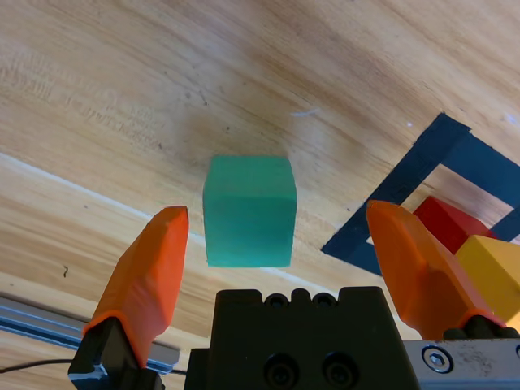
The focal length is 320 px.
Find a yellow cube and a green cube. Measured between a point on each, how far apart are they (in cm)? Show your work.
Yellow cube: pixel (490, 260), depth: about 13.4 cm
Green cube: pixel (249, 191), depth: about 13.7 cm
Gap across the image: about 10.6 cm
Depth gap = 13.7 - 13.4 = 0.3 cm
Distance = sqrt(gap across the image^2 + depth gap^2) = sqrt(10.6^2 + 0.3^2) = 10.6 cm
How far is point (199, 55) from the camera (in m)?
0.14
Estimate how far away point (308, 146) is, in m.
0.17
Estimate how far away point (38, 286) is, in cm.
21.7
